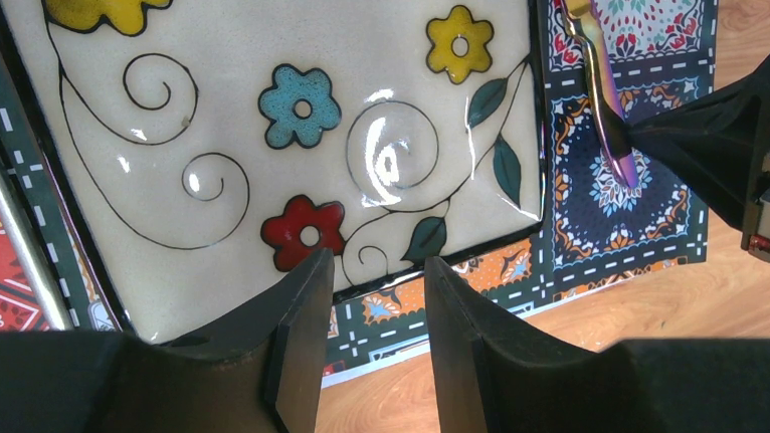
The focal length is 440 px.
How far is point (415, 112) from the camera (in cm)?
20.4
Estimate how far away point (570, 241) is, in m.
0.26
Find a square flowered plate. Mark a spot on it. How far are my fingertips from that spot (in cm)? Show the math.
Where the fingertips would meet: at (376, 261), depth ≈ 14.9 cm
Square flowered plate: at (290, 104), depth ≈ 18.6 cm
Ahead = object depth - fingertip depth = 18.6 - 14.9 = 3.7 cm
Right of the fingertips ≈ -3.7 cm
Down from the fingertips ≈ -6.2 cm
Distance = sqrt(ahead^2 + right^2 + down^2) = sqrt(3.7^2 + (-3.7)^2 + (-6.2)^2) = 8.1 cm
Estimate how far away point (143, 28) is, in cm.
16.2
